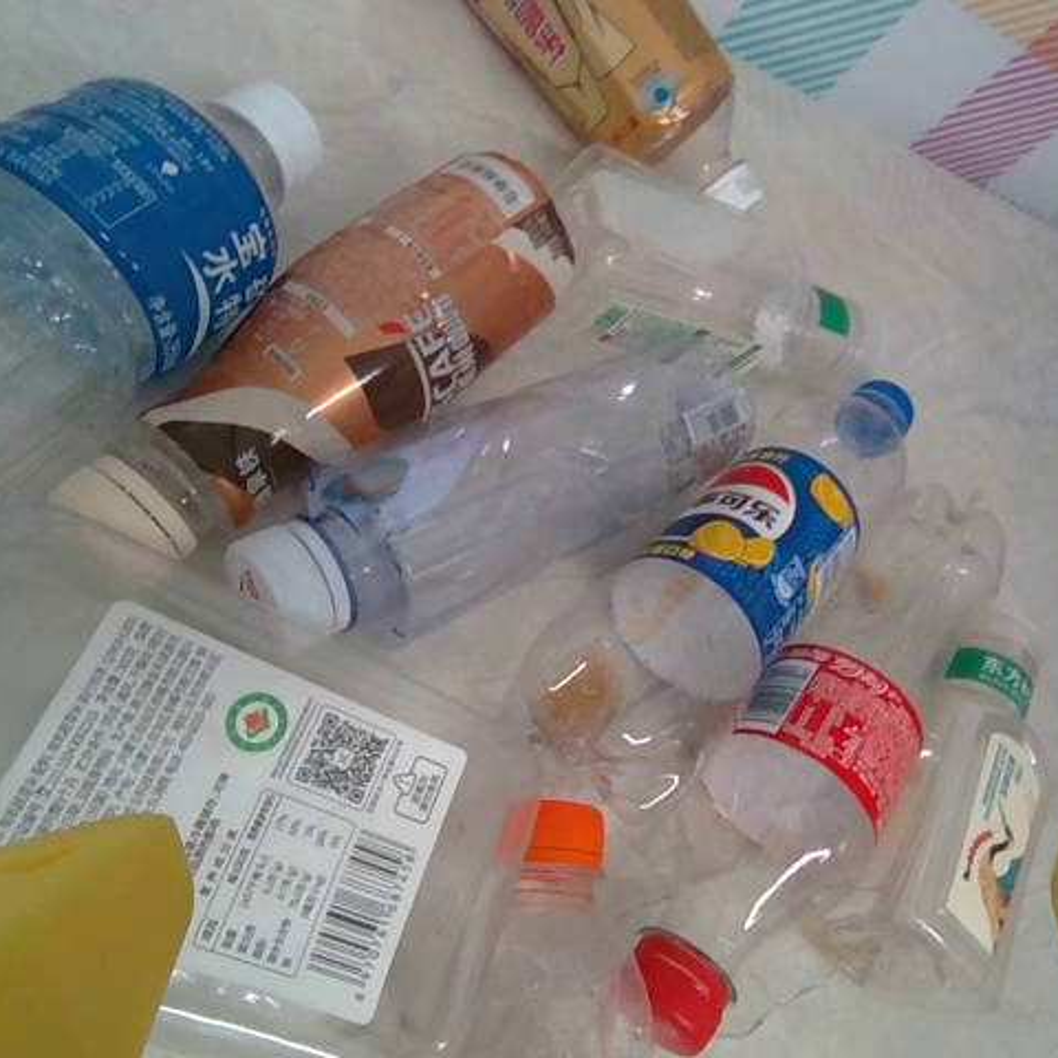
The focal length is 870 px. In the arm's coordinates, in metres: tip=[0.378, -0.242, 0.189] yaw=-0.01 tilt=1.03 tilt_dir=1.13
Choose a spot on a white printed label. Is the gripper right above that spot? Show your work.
White printed label: pixel (305, 799)
Going straight down, the gripper lands at: (299, 899)
Gap right in the image ≈ -0.001 m
Gap up in the image ≈ 0.020 m
Image right, in the arm's axes = (cos(yaw), sin(yaw)) = (cos(-0.01), sin(-0.01)) = (1.000, -0.010)
Image up, in the arm's axes = (-sin(yaw), cos(yaw)) = (0.010, 1.000)
Move = gap right × image right + gap up × image up = -0.001 × (1.000, -0.010) + 0.020 × (0.010, 1.000) = (-0.001, 0.020) m
Target = tip + move = (0.378, -0.242) + (-0.001, 0.020) = (0.377, -0.222) m
Length of the move = √((-0.001)² + 0.020²) = 0.02002 m
Lined up (within 0.02 m)? 0.02002 ≥ 0.02, so no
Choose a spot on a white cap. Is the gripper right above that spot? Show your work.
White cap: pixel (285, 567)
Going straight down, the gripper lands at: (299, 899)
Gap right in the image ≈ -0.012 m
Gap up in the image ≈ 0.075 m
Image right, in the arm's axes = (cos(yaw), sin(yaw)) = (cos(-0.01), sin(-0.01)) = (1.000, -0.010)
Image up, in the arm's axes = (-sin(yaw), cos(yaw)) = (0.010, 1.000)
Move = gap right × image right + gap up × image up = -0.012 × (1.000, -0.010) + 0.075 × (0.010, 1.000) = (-0.011, 0.075) m
Target = tip + move = (0.378, -0.242) + (-0.011, 0.075) = (0.367, -0.167) m
Length of the move = √((-0.011)² + 0.075²) = 0.076 m
Lined up (within 0.02 m)? 0.076 ≥ 0.02, so no
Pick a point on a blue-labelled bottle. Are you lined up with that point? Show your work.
Blue-labelled bottle: pixel (642, 673)
Going straight down, the gripper lands at: (299, 899)
Gap right in the image ≈ 0.090 m
Gap up in the image ≈ 0.063 m
Image right, in the arm's axes = (cos(yaw), sin(yaw)) = (cos(-0.01), sin(-0.01)) = (1.000, -0.010)
Image up, in the arm's axes = (-sin(yaw), cos(yaw)) = (0.010, 1.000)
Move = gap right × image right + gap up × image up = 0.090 × (1.000, -0.010) + 0.063 × (0.010, 1.000) = (0.091, 0.062) m
Target = tip + move = (0.378, -0.242) + (0.091, 0.062) = (0.469, -0.180) m
Length of the move = √(0.091² + 0.062²) = 0.110 m
Lined up (within 0.02 m)? 0.110 ≥ 0.02, so no
